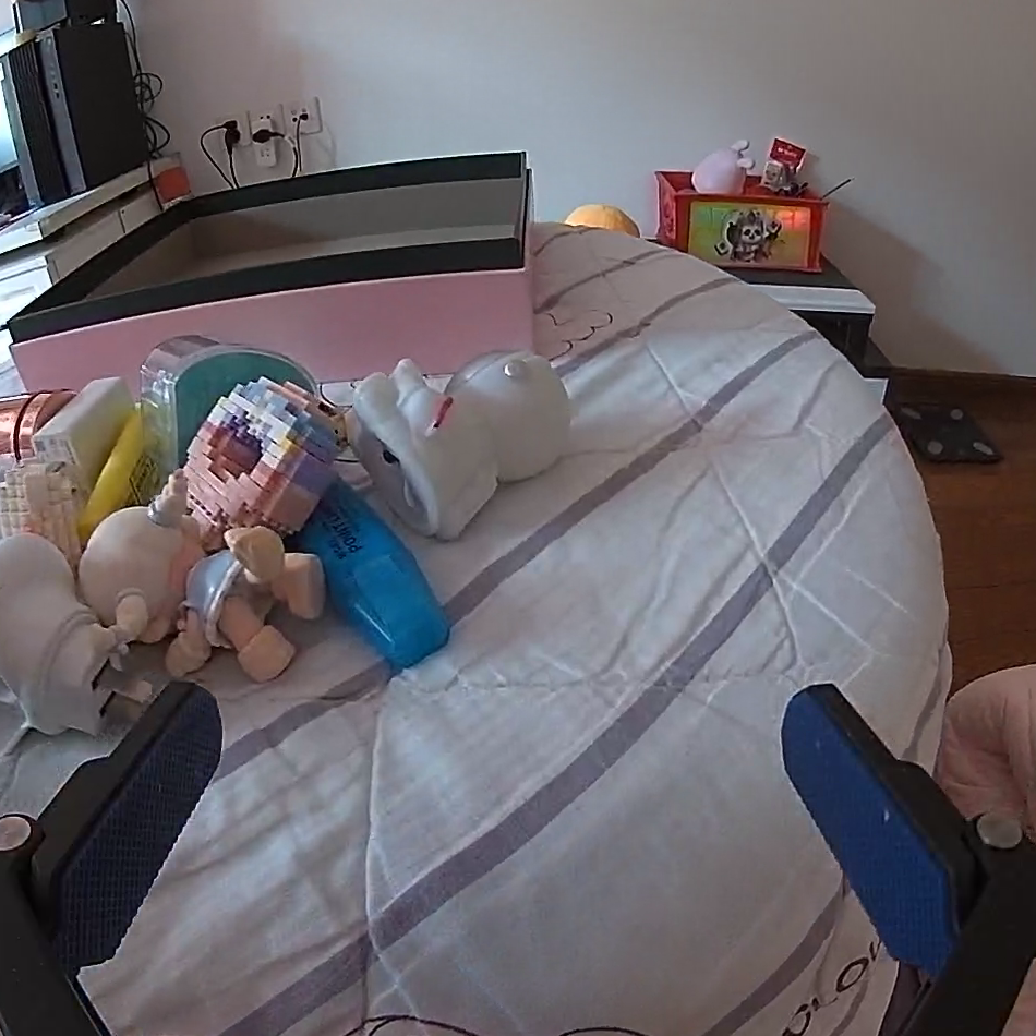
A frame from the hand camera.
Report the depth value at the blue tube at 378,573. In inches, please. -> 7.1 inches
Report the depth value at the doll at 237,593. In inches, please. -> 6.7 inches
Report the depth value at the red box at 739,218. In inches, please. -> 46.4 inches
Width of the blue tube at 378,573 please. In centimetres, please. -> 2.6 centimetres
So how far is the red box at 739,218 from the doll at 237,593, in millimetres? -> 1286 millimetres
